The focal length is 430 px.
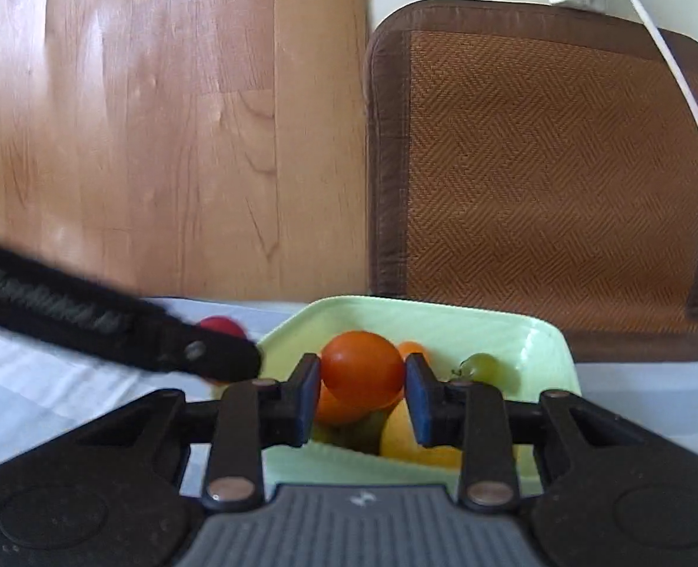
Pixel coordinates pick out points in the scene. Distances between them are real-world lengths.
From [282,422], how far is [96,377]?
0.866ft

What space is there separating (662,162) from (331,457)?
40.4 cm

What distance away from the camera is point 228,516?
53 millimetres

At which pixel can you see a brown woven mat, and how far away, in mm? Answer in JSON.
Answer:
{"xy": [547, 189], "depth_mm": 363}

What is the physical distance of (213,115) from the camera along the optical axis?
0.40 m

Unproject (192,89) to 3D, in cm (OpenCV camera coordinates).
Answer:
(-16.2, -19.6, 39.9)

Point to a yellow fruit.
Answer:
[406,439]

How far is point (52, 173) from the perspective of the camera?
458 mm

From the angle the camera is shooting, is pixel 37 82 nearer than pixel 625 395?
No

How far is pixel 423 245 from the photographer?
15.75 inches

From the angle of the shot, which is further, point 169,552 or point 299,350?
point 299,350

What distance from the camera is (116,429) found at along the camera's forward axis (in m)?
0.07

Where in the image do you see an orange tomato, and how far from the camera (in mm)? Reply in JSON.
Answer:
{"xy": [363, 369], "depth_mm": 134}

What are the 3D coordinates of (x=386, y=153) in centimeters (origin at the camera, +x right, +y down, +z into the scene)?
(3.3, -11.5, 37.5)

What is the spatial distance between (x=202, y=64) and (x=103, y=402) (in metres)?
0.33

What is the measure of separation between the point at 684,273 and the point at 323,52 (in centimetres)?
43.2

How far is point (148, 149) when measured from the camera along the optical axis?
42.7 centimetres

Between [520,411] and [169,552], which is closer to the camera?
[169,552]

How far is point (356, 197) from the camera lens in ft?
1.34

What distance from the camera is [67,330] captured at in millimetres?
86
